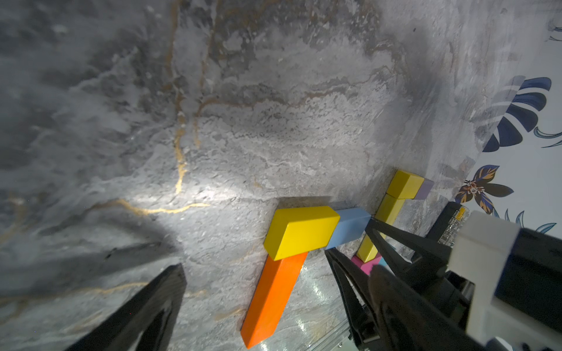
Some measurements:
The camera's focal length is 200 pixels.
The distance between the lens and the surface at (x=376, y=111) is 16.1 centimetres.
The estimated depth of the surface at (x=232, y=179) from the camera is 10.6 centimetres.
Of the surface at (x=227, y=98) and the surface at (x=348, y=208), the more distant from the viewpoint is the surface at (x=348, y=208).
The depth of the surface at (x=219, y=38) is 7.7 centimetres.
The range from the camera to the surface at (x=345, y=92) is 13.0 centimetres.
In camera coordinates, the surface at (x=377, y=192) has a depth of 22.6 centimetres.
